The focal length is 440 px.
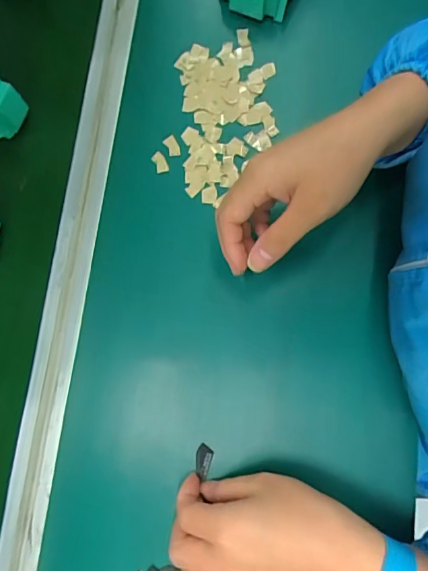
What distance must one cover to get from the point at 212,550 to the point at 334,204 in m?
0.25

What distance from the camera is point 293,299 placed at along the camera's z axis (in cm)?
43.2

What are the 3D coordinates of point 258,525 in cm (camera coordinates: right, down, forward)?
(2.9, 15.8, 29.1)

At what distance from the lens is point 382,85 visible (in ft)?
1.03

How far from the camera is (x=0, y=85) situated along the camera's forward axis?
377 mm

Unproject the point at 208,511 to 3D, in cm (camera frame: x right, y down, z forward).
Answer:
(-0.4, 15.9, 31.2)

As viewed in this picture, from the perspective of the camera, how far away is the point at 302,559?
0.925 feet

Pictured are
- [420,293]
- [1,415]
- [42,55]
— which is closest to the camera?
[420,293]

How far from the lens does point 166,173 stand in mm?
415

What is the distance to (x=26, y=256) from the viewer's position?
0.41 metres

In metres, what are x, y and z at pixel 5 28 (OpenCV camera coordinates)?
(-0.211, -0.260, 0.446)

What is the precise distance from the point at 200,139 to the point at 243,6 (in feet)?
0.43

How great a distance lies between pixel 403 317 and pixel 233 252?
0.13 meters

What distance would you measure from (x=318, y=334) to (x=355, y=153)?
7.89 inches

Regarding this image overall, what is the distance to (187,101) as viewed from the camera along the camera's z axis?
422 mm

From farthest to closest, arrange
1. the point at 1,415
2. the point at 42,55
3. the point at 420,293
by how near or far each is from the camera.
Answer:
the point at 42,55 > the point at 1,415 > the point at 420,293

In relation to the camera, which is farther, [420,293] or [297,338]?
[297,338]

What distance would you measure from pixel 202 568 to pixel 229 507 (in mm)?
49

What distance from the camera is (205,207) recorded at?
0.41 metres

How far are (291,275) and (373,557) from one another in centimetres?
23.1

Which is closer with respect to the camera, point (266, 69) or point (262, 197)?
point (262, 197)

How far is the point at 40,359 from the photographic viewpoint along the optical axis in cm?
38.9

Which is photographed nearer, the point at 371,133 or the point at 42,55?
the point at 371,133
